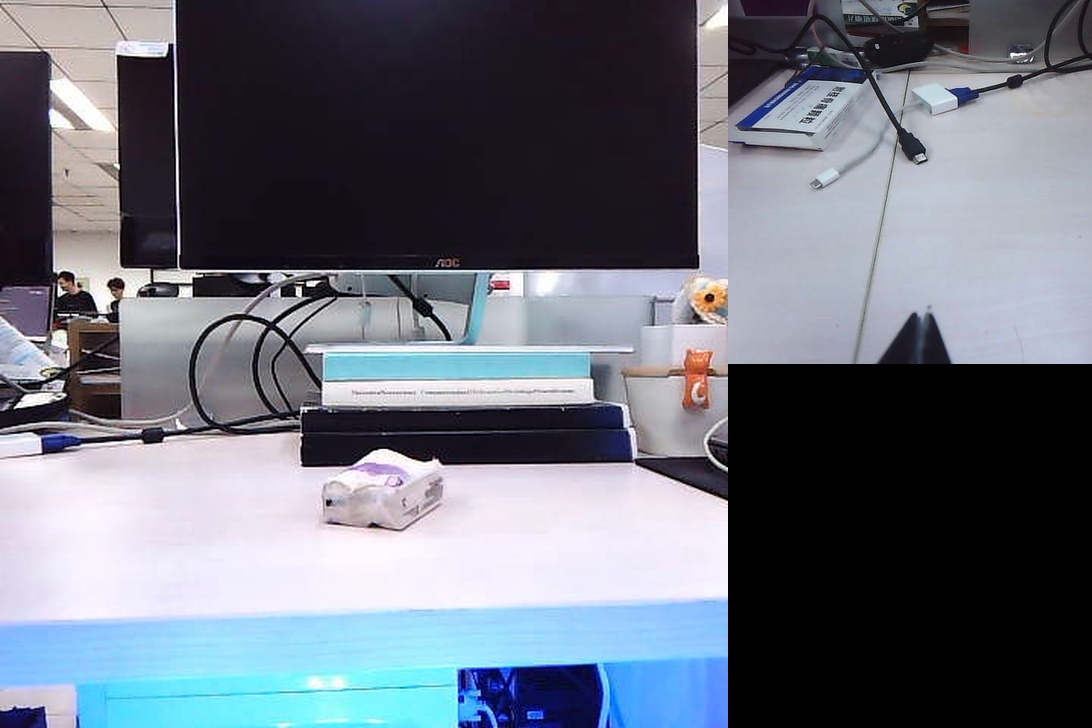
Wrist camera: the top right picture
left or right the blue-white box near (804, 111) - Left.
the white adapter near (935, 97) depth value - 0.457 m.
